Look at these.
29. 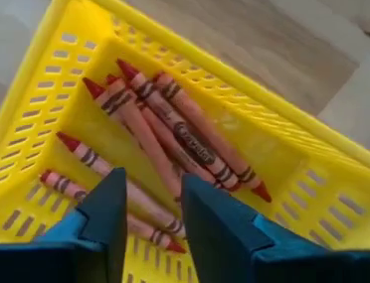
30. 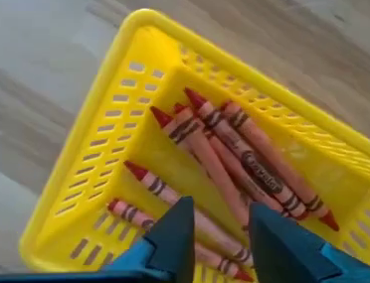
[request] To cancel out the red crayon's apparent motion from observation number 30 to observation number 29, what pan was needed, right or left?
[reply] left
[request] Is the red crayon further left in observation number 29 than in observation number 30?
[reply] yes
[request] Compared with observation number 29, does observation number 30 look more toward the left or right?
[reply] left
